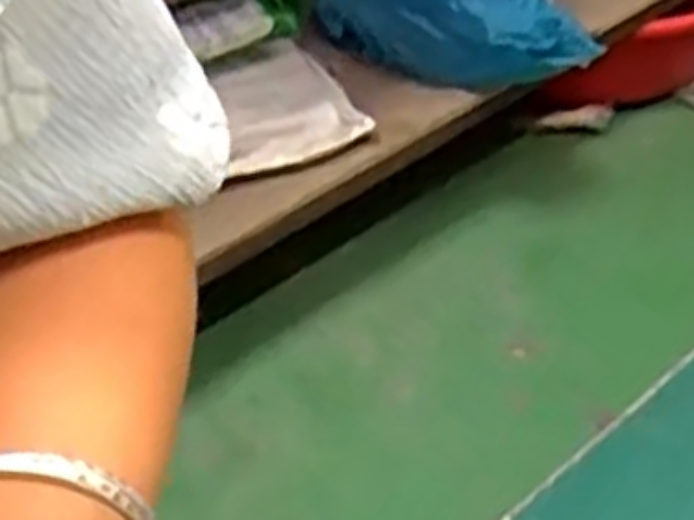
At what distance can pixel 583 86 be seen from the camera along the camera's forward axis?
1540mm

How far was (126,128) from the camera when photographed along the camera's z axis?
30.4cm

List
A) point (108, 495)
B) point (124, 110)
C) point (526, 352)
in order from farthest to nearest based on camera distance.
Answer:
point (526, 352) > point (124, 110) > point (108, 495)

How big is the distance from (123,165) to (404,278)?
1.01 meters

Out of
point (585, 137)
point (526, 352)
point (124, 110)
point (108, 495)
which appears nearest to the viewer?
point (108, 495)

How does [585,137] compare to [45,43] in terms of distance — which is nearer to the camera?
[45,43]

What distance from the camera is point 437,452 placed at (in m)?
1.21

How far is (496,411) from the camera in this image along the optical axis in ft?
4.03

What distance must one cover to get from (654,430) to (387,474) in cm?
89.8

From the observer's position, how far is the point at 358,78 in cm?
126.4

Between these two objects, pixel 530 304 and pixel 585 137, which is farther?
pixel 585 137

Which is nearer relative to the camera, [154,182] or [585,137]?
[154,182]

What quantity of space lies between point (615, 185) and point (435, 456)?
0.42 m

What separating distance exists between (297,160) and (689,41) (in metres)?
0.66

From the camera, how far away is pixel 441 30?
1.20 m

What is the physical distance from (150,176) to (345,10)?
1027 mm

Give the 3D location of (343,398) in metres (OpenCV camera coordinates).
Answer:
(-0.003, 0.143, 1.240)

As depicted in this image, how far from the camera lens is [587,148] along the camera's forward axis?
145.8cm

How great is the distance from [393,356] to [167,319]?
953 mm

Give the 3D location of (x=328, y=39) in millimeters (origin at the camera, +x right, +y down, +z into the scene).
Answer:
(-20, -247, 1365)

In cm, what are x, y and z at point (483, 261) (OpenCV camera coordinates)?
(15.0, 0.2, 132.2)

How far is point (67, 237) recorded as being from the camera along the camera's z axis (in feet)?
0.98

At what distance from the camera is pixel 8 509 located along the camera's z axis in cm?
24.8
